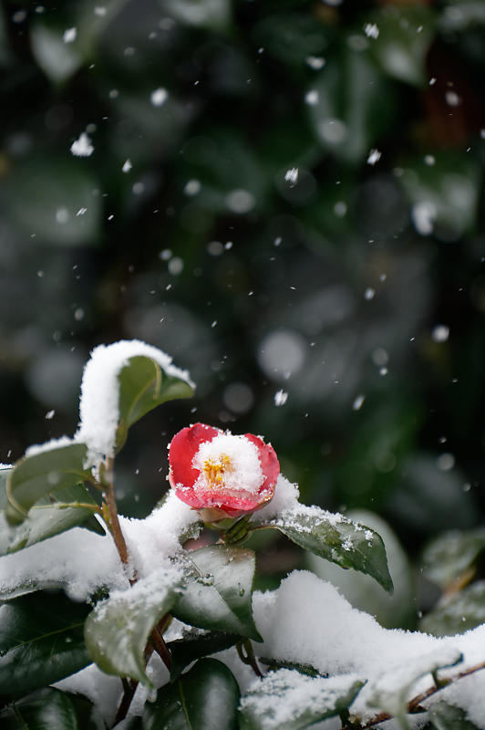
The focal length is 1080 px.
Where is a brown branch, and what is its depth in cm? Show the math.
Pixel: (114, 515)
Opposite edges: (106, 460), (131, 584)
Size in the image = √((131 - 106)² + (584 - 460)²) = 126 px
Physical size ≈ 5.5 cm
Distance = focal length × physical size / size in the image = 1080 × 5.5 / 126 = 47.1 cm
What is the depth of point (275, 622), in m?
0.53
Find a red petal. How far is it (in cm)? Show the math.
Pixel: (187, 453)
Opposite edges: (174, 487), (200, 423)
Size in the image = √((200 - 174)² + (487 - 423)²) = 69 px
Physical size ≈ 3.5 cm
Distance = focal length × physical size / size in the image = 1080 × 3.5 / 69 = 54.8 cm
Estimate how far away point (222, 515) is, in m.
0.51
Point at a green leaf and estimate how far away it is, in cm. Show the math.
Pixel: (335, 539)
Opposite edges: (278, 516), (387, 568)
Size in the image = √((387 - 278)² + (568 - 516)²) = 121 px
Physical size ≈ 5.6 cm
Distance = focal length × physical size / size in the image = 1080 × 5.6 / 121 = 50.0 cm
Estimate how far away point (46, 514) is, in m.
0.47
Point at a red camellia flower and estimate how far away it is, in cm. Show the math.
Pixel: (221, 471)
Opposite edges: (169, 456), (274, 485)
Size in the image = √((274 - 169)² + (485 - 456)²) = 109 px
Physical size ≈ 5.5 cm
Distance = focal length × physical size / size in the image = 1080 × 5.5 / 109 = 54.5 cm
